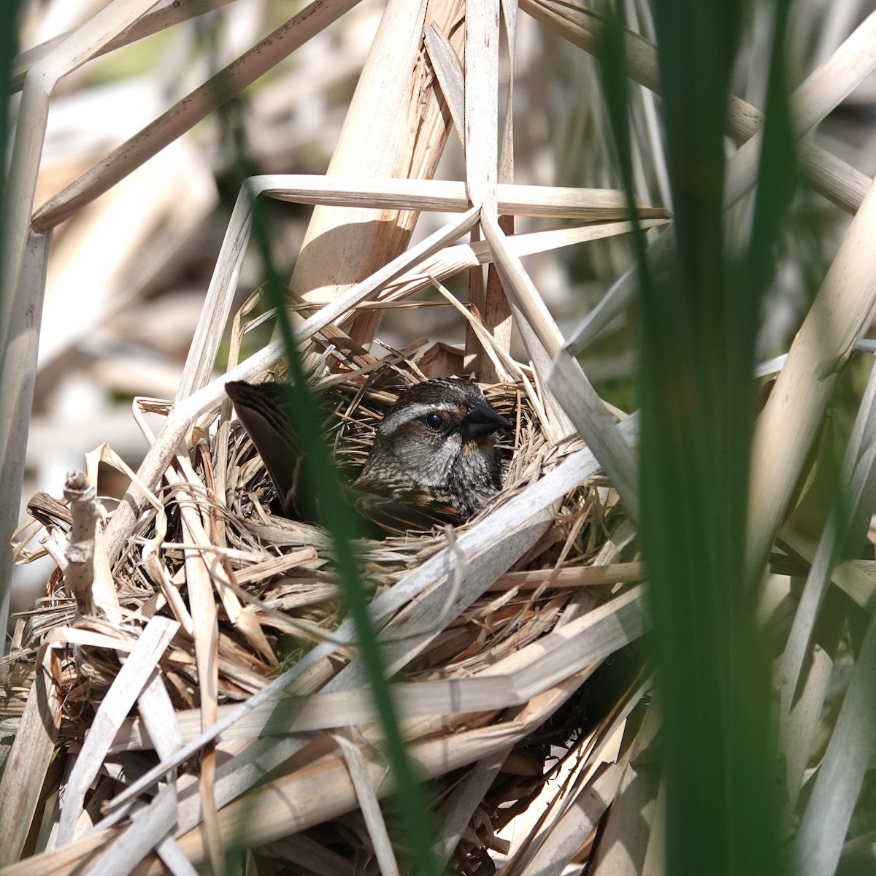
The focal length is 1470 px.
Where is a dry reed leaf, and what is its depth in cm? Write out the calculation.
Pixel: (113, 718)
Edges: (57, 841), (162, 618)
Size in pixels = sqrt((162 - 57)^2 + (841 - 618)^2) = 246 px
True size: about 7.9 cm
Depth = focal length * true size / size in pixels = 1470 * 7.9 / 246 = 47.2 cm
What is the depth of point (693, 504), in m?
0.341
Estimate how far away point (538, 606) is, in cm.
52.3
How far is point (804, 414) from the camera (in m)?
0.460
